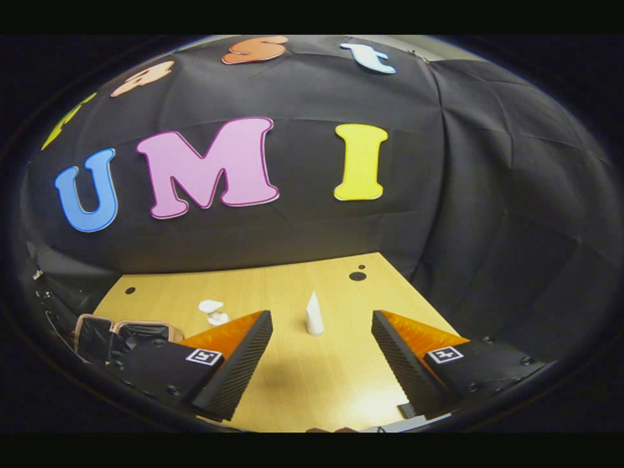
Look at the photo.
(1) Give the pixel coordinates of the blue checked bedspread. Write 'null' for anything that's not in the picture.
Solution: null
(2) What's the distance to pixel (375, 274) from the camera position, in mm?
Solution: 621
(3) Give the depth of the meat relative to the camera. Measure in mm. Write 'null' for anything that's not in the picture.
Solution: null
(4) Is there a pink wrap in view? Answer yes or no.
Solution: No.
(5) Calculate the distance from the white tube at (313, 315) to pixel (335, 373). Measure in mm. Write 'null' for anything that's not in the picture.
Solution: 157
